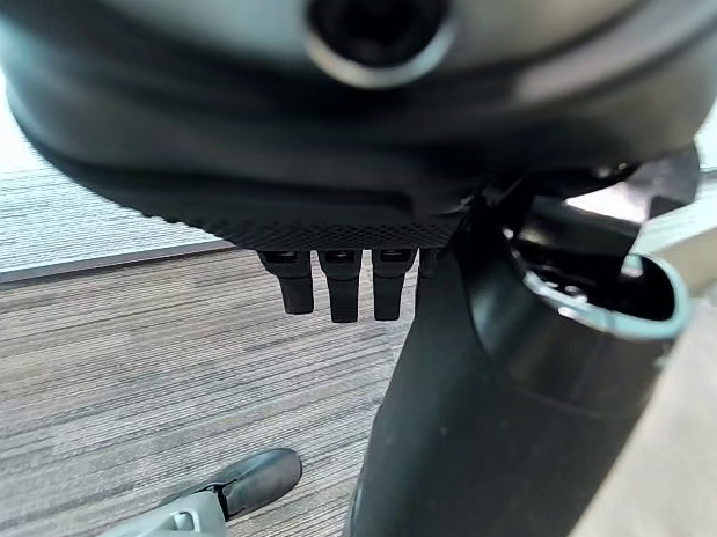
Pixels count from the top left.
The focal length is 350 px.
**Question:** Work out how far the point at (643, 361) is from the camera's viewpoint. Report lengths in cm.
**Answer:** It's 5 centimeters away.

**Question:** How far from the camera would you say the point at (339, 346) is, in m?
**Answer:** Roughly 0.58 meters from the viewpoint.

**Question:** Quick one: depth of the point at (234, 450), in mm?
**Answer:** Roughly 521 millimeters.

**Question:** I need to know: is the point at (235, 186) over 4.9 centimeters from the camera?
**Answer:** Yes.

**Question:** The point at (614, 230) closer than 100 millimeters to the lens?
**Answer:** Yes.

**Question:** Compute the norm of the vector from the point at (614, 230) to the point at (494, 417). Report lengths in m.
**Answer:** About 0.04 meters.

